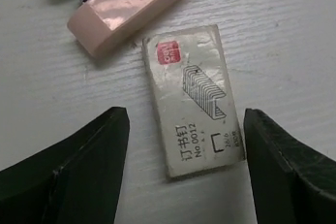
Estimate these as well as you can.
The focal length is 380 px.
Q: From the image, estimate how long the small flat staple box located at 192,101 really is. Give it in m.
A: 0.054 m
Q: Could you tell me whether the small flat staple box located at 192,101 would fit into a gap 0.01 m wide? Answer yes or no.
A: No
